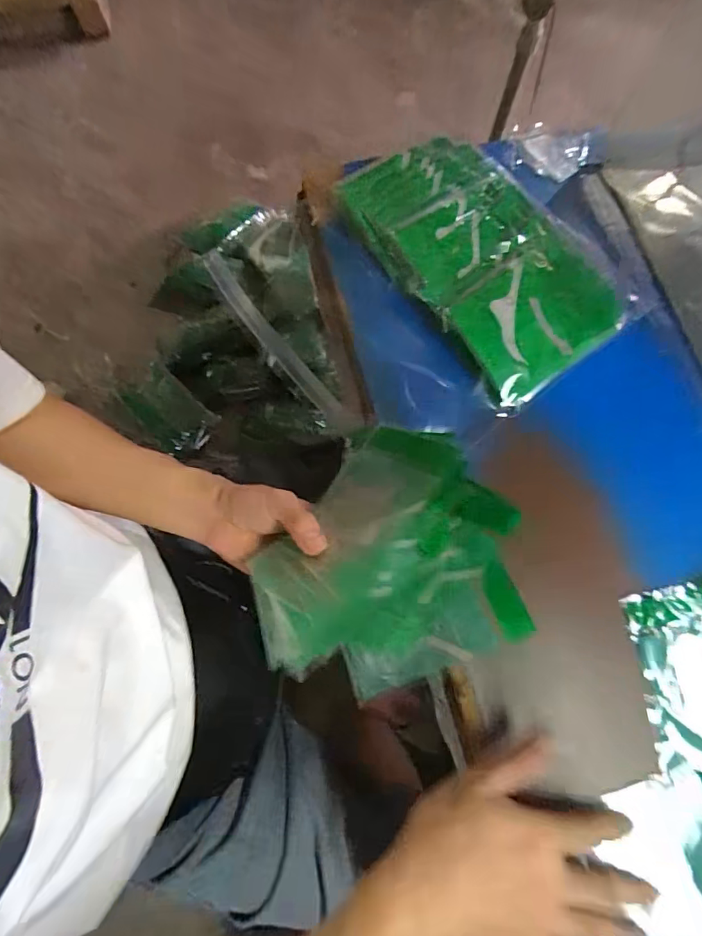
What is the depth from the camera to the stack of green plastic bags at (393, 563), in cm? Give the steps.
Edge pixels: (251, 584), (516, 586)
Actual size across the line of sight: about 19.5 cm
Size in the image = sqrt((516 - 251)^2 + (586 - 584)^2) = 265 px
Focal length: about 470 px
Distance from the camera = focal length * actual size / size in the image = 470 * 19.5 / 265 = 34.6 cm
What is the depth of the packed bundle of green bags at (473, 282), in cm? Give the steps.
Edge pixels: (374, 160), (558, 375)
Actual size across the line of sight: about 27.0 cm
Size in the image = sqrt((558 - 374)^2 + (375 - 160)^2) = 283 px
Distance from the camera = focal length * actual size / size in the image = 470 * 27.0 / 283 = 44.8 cm
